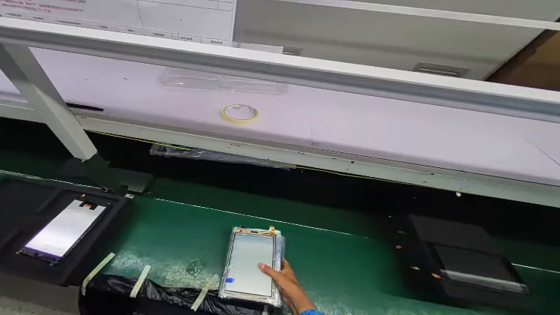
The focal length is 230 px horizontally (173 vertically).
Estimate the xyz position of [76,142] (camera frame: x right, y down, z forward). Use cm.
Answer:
(-47.6, -4.4, 45.7)

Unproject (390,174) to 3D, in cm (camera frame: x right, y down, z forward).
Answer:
(21.4, 4.3, 53.4)

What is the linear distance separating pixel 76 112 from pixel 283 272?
0.712 meters

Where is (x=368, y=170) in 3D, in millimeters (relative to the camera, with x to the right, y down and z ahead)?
(171, 33, 526)

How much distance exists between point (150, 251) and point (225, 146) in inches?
21.60

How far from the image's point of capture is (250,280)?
0.603 metres

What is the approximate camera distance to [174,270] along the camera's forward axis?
0.656 meters

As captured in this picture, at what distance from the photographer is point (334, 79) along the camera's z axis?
0.265m

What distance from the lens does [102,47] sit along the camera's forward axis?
23.1 cm

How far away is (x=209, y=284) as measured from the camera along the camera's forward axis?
0.664 meters

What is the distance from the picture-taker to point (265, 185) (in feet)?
3.570

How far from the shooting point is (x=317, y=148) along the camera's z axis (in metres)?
0.514

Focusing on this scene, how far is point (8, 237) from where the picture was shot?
1.739ft

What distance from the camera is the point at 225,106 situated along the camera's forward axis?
55.7 centimetres
